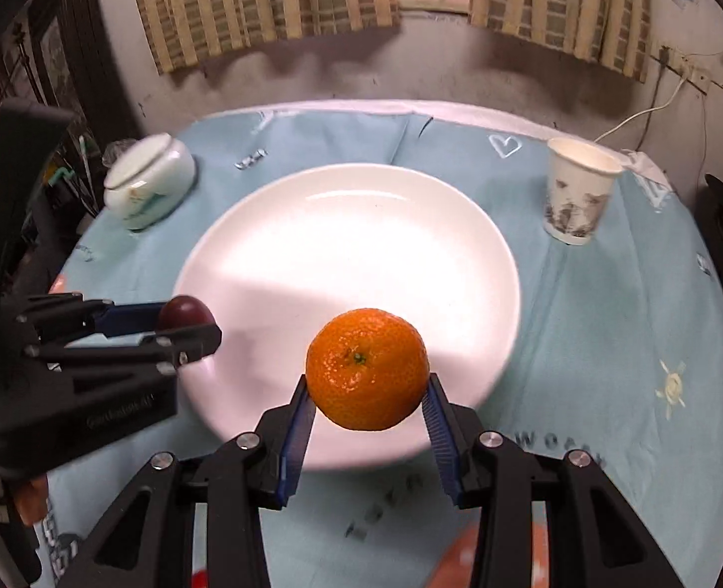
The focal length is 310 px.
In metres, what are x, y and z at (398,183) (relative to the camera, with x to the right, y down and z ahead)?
(0.032, -0.098, 0.259)

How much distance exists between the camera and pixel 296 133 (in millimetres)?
377

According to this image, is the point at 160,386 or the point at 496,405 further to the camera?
the point at 496,405

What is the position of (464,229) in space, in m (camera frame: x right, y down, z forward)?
(0.080, -0.050, 0.225)

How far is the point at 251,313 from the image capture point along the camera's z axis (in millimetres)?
226

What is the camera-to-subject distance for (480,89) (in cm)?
68.2

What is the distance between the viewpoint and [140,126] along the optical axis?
3.429 feet

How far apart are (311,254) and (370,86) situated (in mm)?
800

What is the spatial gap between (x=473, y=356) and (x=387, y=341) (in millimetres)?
97

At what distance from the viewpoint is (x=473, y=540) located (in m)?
0.125

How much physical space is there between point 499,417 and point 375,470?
8.3cm

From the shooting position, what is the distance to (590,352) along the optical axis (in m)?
0.175

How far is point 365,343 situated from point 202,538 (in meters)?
0.187

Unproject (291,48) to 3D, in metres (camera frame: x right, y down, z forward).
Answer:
(-0.222, -0.763, 0.709)

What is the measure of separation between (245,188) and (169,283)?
0.446ft

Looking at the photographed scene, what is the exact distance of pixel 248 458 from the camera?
0.223 ft

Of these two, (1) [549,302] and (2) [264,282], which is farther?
(2) [264,282]

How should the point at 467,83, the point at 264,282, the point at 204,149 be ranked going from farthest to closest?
the point at 467,83
the point at 204,149
the point at 264,282

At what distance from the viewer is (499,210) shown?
258mm

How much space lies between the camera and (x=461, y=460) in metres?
0.068

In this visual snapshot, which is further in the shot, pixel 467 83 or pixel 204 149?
pixel 467 83

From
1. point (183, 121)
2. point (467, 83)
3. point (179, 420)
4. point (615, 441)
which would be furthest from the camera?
point (183, 121)

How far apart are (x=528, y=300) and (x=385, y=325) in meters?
0.155
